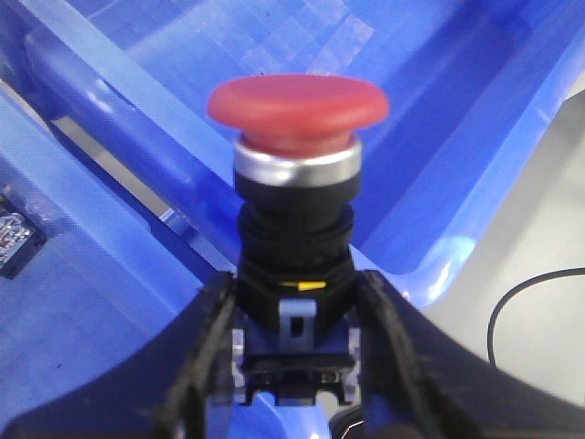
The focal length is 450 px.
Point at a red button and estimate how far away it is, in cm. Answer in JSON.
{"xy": [299, 116], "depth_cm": 8.7}
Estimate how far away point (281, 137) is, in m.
0.091
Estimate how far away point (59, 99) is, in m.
0.249
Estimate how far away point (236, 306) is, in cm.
10.0
